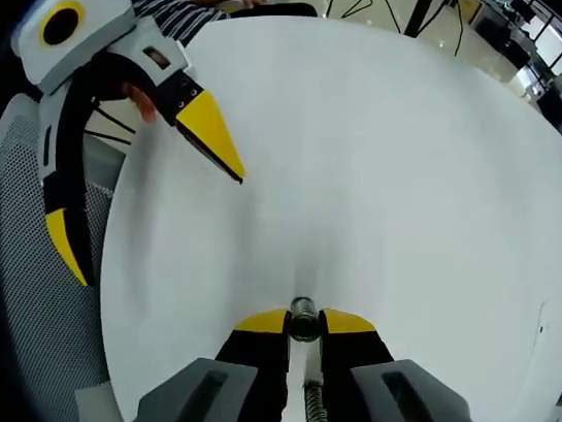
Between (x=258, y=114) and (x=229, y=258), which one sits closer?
(x=229, y=258)

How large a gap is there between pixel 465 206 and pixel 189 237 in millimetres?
261

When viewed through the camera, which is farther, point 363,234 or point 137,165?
point 137,165

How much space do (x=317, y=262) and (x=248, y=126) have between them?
5.37 inches

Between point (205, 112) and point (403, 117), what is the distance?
0.655ft

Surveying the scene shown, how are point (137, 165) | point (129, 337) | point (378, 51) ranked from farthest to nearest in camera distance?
point (378, 51)
point (137, 165)
point (129, 337)

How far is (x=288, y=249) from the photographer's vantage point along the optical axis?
0.162 meters

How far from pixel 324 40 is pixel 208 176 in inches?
9.67

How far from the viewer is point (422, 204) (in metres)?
0.165

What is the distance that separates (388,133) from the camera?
0.610 feet

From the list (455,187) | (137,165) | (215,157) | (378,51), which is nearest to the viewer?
(215,157)

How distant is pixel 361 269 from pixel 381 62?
26.1 centimetres

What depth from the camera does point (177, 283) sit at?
15.8 cm

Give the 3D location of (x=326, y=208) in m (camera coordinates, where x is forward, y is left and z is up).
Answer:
(0.169, -0.035, 0.002)

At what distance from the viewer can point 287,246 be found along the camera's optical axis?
0.163m

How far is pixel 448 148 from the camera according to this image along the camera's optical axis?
18.0 cm

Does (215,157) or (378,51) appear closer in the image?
(215,157)

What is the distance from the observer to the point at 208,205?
174mm

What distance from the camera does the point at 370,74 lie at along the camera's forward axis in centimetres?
21.1

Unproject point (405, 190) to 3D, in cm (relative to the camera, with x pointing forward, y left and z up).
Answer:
(17.0, -10.9, 1.9)

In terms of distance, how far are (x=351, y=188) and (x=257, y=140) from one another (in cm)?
9.2

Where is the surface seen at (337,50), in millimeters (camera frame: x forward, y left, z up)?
(226, -70, 215)

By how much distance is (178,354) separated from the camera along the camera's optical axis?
5.55 inches
